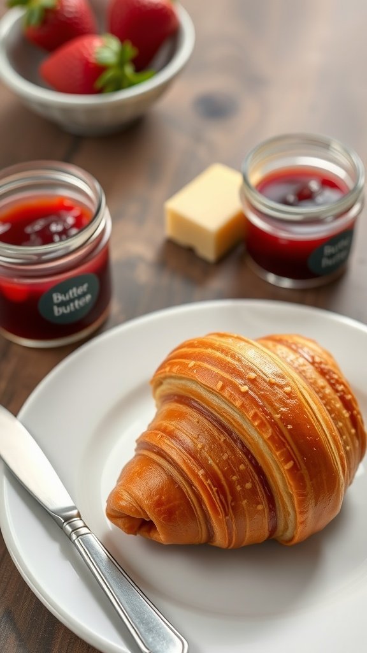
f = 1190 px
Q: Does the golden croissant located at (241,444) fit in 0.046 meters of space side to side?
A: No
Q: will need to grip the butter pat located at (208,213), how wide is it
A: The span of the butter pat located at (208,213) from edge to edge is 0.041 meters.
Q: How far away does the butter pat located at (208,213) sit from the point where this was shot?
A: The image puts the butter pat located at (208,213) at a depth of 0.612 meters.
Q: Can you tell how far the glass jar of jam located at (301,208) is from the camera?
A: The glass jar of jam located at (301,208) is at a depth of 0.576 meters.
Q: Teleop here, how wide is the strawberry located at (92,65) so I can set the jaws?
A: The physical width of the strawberry located at (92,65) comes out to 0.032 meters.
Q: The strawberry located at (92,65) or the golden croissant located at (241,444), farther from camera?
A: Of the strawberry located at (92,65) and the golden croissant located at (241,444), the one farther from the camera is the strawberry.
